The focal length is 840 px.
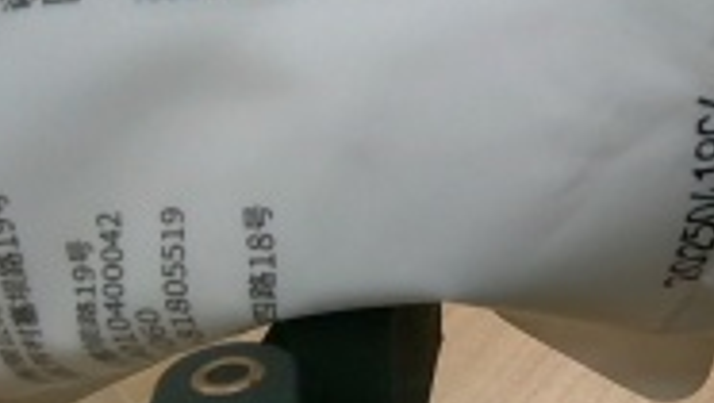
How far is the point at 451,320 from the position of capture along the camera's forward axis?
0.232 meters

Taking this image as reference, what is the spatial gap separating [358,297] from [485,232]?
0.012 m

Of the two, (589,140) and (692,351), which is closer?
(589,140)

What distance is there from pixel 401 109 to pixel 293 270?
16 mm

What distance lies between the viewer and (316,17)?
62 millimetres

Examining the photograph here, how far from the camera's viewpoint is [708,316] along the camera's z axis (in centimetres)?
7.1

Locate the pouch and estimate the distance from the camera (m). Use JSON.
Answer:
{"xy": [343, 94], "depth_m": 0.062}

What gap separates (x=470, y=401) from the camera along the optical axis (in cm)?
20.7

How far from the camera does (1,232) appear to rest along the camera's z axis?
7.1 cm

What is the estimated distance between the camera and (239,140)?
6.6cm

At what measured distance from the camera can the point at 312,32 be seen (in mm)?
62

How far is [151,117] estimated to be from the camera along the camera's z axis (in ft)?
0.220

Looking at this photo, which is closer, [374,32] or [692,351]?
[374,32]

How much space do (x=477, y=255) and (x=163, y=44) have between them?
0.092ft

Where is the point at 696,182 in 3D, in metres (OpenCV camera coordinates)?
(0.026, -0.001, 0.060)

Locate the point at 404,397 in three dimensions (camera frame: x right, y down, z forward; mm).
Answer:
(4, 17, 73)
